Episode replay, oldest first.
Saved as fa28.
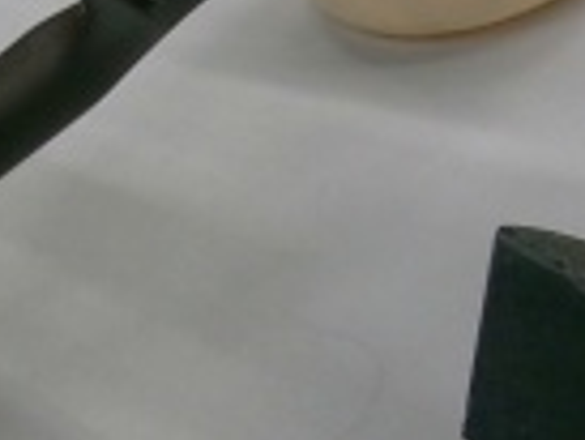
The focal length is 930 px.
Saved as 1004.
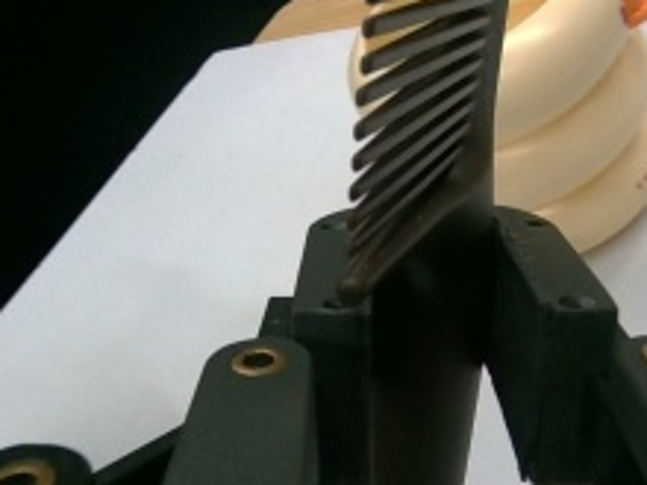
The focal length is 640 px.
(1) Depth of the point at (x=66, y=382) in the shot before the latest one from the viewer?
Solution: 238 mm
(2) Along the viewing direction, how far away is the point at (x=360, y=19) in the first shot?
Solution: 283 mm
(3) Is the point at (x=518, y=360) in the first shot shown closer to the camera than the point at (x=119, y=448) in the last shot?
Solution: Yes
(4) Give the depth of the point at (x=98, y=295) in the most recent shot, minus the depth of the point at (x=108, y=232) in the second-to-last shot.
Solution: 165 mm
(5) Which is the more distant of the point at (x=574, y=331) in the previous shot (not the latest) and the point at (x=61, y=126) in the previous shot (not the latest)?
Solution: The point at (x=61, y=126) in the previous shot (not the latest)
